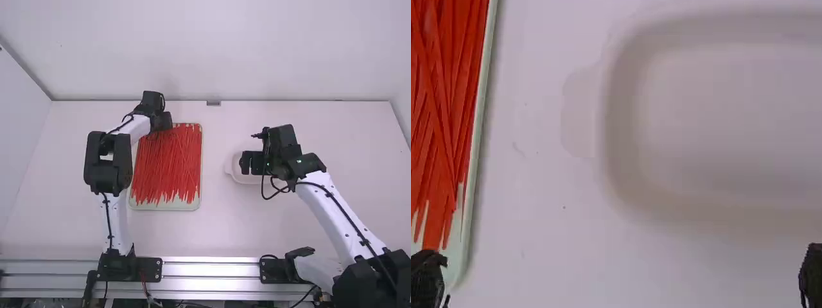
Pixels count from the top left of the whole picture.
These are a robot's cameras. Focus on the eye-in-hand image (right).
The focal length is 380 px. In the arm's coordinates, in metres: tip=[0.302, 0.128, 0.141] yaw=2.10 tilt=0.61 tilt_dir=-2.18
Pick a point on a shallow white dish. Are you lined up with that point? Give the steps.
Shallow white dish: pixel (755, 117)
Spot straight below the gripper: (696, 203)
Error right in the image ≈ 0.041 m
Error up in the image ≈ 0.058 m
Image right, in the arm's axes = (cos(yaw), sin(yaw)) = (cos(2.10), sin(2.10)) = (-0.505, 0.863)
Image up, in the arm's axes = (-sin(yaw), cos(yaw)) = (-0.863, -0.505)
Move = error right × image right + error up × image up = 0.041 × (-0.505, 0.863) + 0.058 × (-0.863, -0.505) = (-0.071, 0.006) m
New position = tip + move = (0.302, 0.128) + (-0.071, 0.006) = (0.231, 0.134) m
Length of the move = √((-0.071)² + 0.006²) = 0.071 m
Lined up (within 0.02 m)? 0.071 ≥ 0.02, so no
